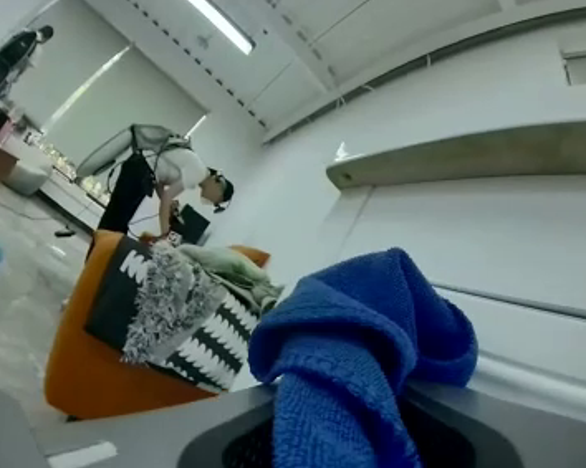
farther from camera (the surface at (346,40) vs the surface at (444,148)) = The surface at (346,40).
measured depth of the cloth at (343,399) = 5.8cm.
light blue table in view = No.
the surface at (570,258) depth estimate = 7.7cm.
